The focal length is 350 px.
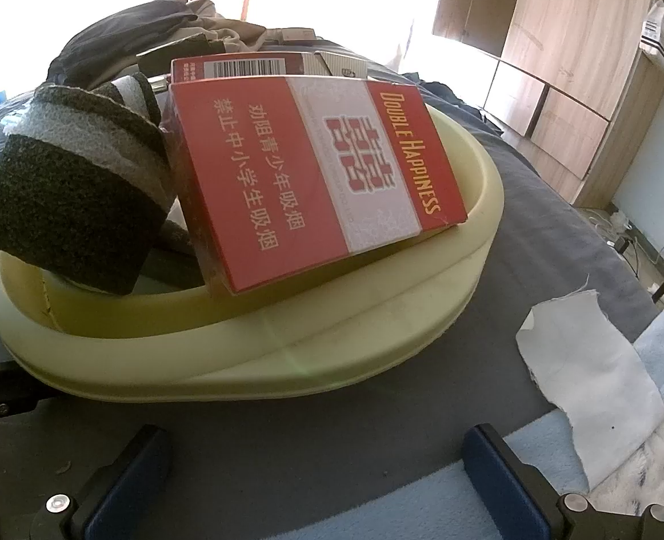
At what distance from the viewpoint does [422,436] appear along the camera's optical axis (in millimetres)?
116

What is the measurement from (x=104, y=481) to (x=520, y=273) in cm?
20.8

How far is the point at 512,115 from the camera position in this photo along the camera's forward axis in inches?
59.74

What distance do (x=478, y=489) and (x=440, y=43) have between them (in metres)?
2.307

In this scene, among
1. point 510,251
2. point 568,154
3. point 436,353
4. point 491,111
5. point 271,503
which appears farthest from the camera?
point 491,111

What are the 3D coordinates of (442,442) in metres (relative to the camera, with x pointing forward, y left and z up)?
(0.114, -0.042, -0.062)

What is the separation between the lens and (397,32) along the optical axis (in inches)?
67.13

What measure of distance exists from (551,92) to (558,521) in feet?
5.926

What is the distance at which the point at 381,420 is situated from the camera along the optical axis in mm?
120

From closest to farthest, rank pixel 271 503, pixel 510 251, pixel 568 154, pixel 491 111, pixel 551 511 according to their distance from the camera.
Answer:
pixel 551 511, pixel 271 503, pixel 510 251, pixel 568 154, pixel 491 111

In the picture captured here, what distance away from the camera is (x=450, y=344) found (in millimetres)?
145

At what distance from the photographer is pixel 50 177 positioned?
0.063m

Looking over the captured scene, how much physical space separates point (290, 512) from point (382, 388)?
2.30 inches

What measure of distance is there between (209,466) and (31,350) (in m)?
0.071

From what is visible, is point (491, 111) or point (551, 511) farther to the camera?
point (491, 111)

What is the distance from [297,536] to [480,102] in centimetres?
209.4

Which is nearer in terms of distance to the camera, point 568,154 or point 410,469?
point 410,469

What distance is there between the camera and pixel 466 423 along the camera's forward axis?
12.0cm

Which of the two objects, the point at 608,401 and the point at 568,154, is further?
the point at 568,154

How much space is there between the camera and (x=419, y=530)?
0.294 ft

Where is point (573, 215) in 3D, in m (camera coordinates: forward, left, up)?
(0.227, -0.188, 0.050)

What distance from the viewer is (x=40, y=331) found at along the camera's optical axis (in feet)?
0.223

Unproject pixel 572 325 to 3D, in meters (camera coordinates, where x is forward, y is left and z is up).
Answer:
(0.152, -0.126, -0.023)
